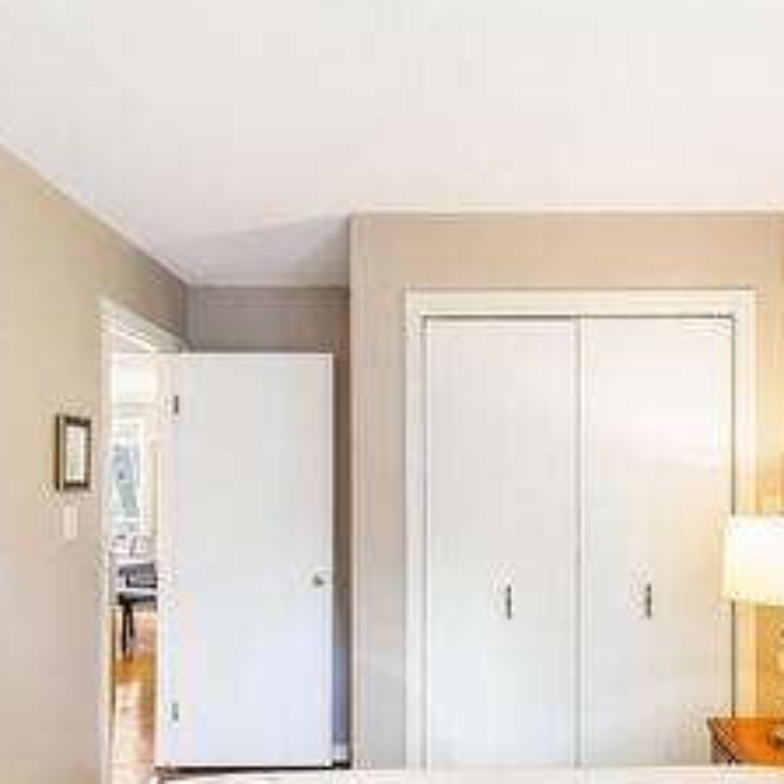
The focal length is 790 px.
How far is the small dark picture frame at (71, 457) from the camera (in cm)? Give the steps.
Opposite edges: (73, 414), (72, 492)
Real size ≈ 28.7 cm
Apparent size = √((73 − 72)² + (492 − 414)²) = 78 px
Distance from the camera = focal length × real size ÷ apparent size = 790 × 28.7 ÷ 78 = 290.7 cm
